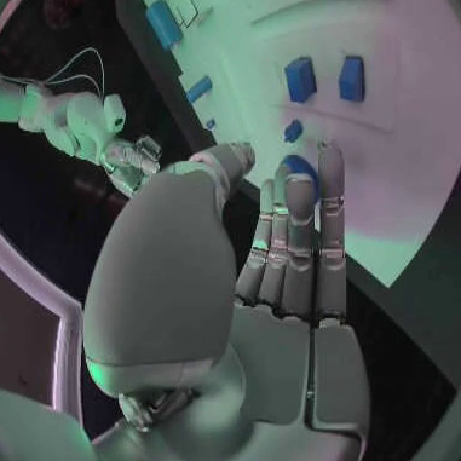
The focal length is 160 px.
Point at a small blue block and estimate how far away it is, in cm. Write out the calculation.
Position in the image: (299, 75)
Edge pixels: (297, 59), (305, 101)
Apparent span = sqrt((305 - 297)^2 + (101 - 59)^2) = 43 px
Actual span ≈ 2.6 cm
Distance from the camera = focal length * actual span / apparent span = 160 * 2.6 / 43 = 9.7 cm
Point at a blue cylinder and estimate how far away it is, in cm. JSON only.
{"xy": [205, 85], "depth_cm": 20.3}
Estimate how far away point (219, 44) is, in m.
0.155
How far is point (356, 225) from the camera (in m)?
0.146
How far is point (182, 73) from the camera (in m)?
0.297
